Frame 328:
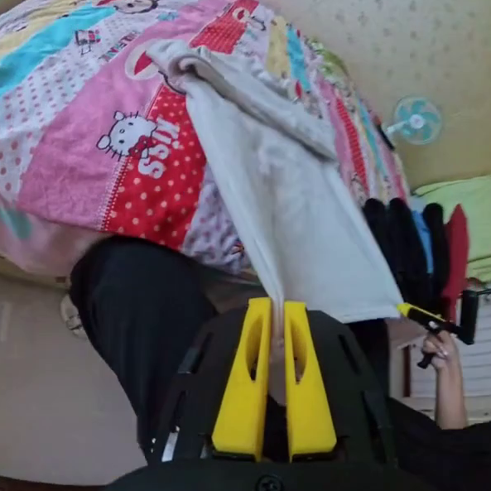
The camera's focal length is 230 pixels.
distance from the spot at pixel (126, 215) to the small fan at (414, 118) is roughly 1753 millimetres
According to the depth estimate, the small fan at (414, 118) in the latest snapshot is 1207 millimetres from the camera.
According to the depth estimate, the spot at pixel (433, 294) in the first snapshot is 515 millimetres from the camera.
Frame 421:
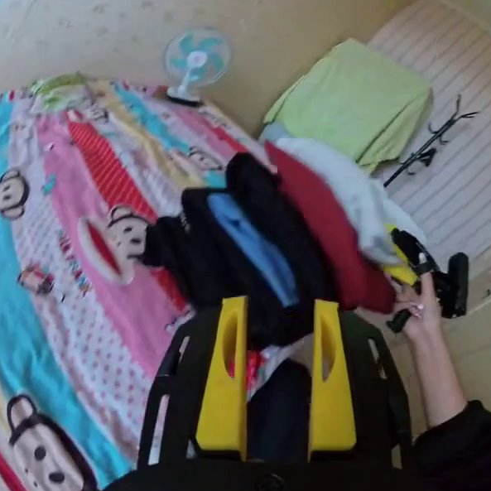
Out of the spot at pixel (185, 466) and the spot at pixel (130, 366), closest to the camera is the spot at pixel (185, 466).
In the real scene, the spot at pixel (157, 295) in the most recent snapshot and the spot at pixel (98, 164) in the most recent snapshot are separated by 436 millimetres, point to point.
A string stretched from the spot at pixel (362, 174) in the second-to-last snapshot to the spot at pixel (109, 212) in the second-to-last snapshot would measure 840 millimetres.
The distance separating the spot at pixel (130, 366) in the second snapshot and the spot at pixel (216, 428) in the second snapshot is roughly 301 millimetres.
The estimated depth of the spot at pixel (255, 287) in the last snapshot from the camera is 313 millimetres.
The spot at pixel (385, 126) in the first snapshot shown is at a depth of 1437 millimetres.
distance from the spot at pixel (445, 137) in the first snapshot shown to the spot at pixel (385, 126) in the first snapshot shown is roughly 598 millimetres
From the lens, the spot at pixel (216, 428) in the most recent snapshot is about 55 millimetres away.
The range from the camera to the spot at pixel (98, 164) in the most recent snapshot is 566 millimetres.
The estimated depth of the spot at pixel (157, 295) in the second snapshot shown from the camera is 388 millimetres.
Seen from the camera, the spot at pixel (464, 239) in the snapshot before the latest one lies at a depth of 524 millimetres.
